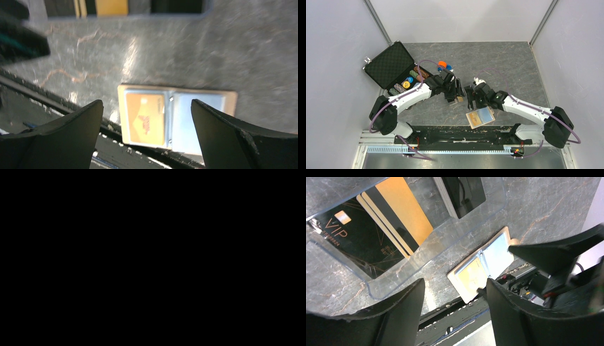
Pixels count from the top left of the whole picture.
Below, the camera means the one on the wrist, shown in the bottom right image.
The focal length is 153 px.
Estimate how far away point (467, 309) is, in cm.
36.3
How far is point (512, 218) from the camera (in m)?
0.313
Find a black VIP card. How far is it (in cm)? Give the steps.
Position in the image: (341, 243)
Edges: (342, 252), (375, 222)
Apparent size = √((375 − 342)² + (252 − 222)²) = 45 px
Actual size ≈ 4.7 cm
Depth = focal length × actual size ÷ apparent size = 153 × 4.7 ÷ 45 = 16.0 cm
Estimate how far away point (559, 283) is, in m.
0.196
